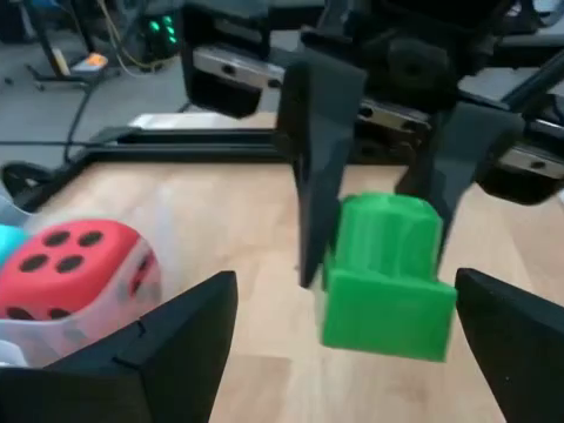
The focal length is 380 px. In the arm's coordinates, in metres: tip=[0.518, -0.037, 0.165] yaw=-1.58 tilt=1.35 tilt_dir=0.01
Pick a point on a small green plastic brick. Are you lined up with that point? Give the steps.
Small green plastic brick: at (388, 307)
Going straight down, the gripper lands at: (343, 282)
Error right in the picture ~ 0.012 m
Error up in the picture ~ -0.008 m
Picture right, in the arm's axes = (cos(yaw), sin(yaw)) = (cos(-1.58), sin(-1.58)) = (-0.009, -1.000)
Picture up, in the arm's axes = (-sin(yaw), cos(yaw)) = (1.000, -0.009)
Move = error right * picture right + error up * picture up = 0.012 * (-0.009, -1.000) + (-0.008) * (1.000, -0.009) = (-0.008, -0.012) m
New position = tip + move = (0.518, -0.037) + (-0.008, -0.012) = (0.510, -0.049) m
Length of the move = sqrt((-0.008)**2 + (-0.012)**2) = 0.014 m
Lined up (within 0.02 m)? 0.014 < 0.02, so yes
